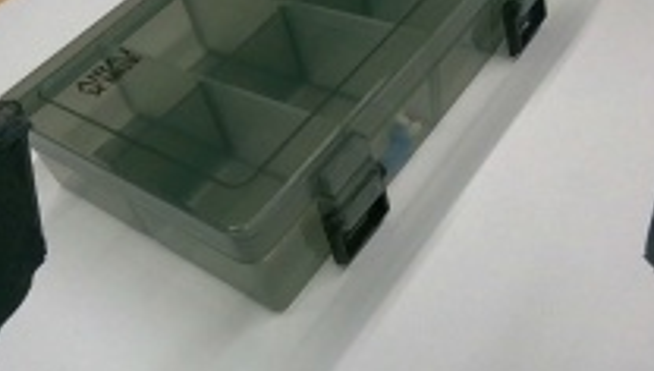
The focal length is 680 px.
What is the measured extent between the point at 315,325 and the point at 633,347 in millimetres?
91

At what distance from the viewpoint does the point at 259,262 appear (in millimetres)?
197

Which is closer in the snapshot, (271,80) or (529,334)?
(529,334)

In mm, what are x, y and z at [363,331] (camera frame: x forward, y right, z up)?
(211, 11, -45)

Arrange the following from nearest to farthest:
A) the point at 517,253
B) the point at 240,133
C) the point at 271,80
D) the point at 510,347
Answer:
the point at 510,347 → the point at 517,253 → the point at 240,133 → the point at 271,80

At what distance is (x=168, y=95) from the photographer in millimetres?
245

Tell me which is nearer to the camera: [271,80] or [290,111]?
[290,111]

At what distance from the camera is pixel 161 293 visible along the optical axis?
236mm

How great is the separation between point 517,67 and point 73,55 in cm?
17.9

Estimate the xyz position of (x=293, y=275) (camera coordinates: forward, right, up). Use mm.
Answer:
(217, -11, -28)

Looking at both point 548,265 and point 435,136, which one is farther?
point 435,136

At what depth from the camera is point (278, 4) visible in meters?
0.27

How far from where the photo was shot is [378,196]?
220 millimetres

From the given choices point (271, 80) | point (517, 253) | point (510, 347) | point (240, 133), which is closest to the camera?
point (510, 347)

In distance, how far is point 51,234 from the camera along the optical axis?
26.7 centimetres

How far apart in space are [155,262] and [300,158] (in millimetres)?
78

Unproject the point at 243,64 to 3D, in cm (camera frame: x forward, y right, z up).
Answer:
(25.8, -3.2, 4.6)

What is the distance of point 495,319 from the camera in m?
0.21

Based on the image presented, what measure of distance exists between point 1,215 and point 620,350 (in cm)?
16.8

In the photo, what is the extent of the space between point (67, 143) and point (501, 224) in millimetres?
150

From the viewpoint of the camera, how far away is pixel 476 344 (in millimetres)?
202

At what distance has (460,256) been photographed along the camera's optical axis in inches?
8.78

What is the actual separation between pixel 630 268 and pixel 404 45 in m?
0.10
